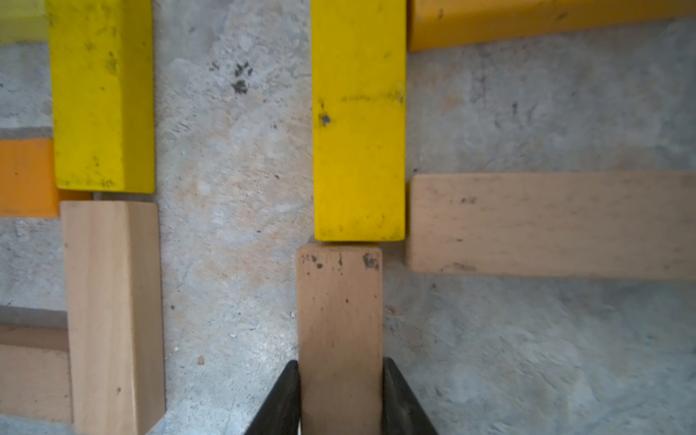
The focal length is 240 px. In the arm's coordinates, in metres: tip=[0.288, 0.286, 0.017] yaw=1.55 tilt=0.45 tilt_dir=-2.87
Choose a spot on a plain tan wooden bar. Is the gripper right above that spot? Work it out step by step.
Plain tan wooden bar: at (339, 320)
Spot straight below the gripper: (338, 369)
Offset right in the image ~ 0.003 m
Offset up in the image ~ 0.024 m
Image right, in the arm's axes = (cos(yaw), sin(yaw)) = (cos(1.55), sin(1.55)) = (0.021, 1.000)
Image up, in the arm's axes = (-sin(yaw), cos(yaw)) = (-1.000, 0.021)
Move = offset right * image right + offset up * image up = 0.003 * (0.021, 1.000) + 0.024 * (-1.000, 0.021) = (-0.024, 0.004) m
Target = tip + move = (0.288, 0.286) + (-0.024, 0.004) = (0.264, 0.290) m
Length of the move = sqrt((-0.024)**2 + 0.004**2) = 0.024 m
Lined up (within 0.02 m)? 0.024 >= 0.02, so no
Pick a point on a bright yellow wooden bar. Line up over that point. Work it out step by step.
Bright yellow wooden bar: at (359, 120)
Spot straight below the gripper: (338, 369)
Offset right in the image ~ 0.008 m
Offset up in the image ~ 0.084 m
Image right, in the arm's axes = (cos(yaw), sin(yaw)) = (cos(1.55), sin(1.55)) = (0.021, 1.000)
Image up, in the arm's axes = (-sin(yaw), cos(yaw)) = (-1.000, 0.021)
Move = offset right * image right + offset up * image up = 0.008 * (0.021, 1.000) + 0.084 * (-1.000, 0.021) = (-0.084, 0.010) m
Target = tip + move = (0.288, 0.286) + (-0.084, 0.010) = (0.204, 0.296) m
Length of the move = sqrt((-0.084)**2 + 0.010**2) = 0.085 m
Lined up before moving (within 0.02 m)? 0.085 >= 0.02, so no
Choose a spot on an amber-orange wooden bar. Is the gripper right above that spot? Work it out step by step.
Amber-orange wooden bar: at (546, 22)
Spot straight below the gripper: (338, 369)
Offset right in the image ~ 0.067 m
Offset up in the image ~ 0.112 m
Image right, in the arm's axes = (cos(yaw), sin(yaw)) = (cos(1.55), sin(1.55)) = (0.021, 1.000)
Image up, in the arm's axes = (-sin(yaw), cos(yaw)) = (-1.000, 0.021)
Move = offset right * image right + offset up * image up = 0.067 * (0.021, 1.000) + 0.112 * (-1.000, 0.021) = (-0.111, 0.069) m
Target = tip + move = (0.288, 0.286) + (-0.111, 0.069) = (0.177, 0.355) m
Length of the move = sqrt((-0.111)**2 + 0.069**2) = 0.131 m
Lined up (within 0.02 m)? 0.131 >= 0.02, so no
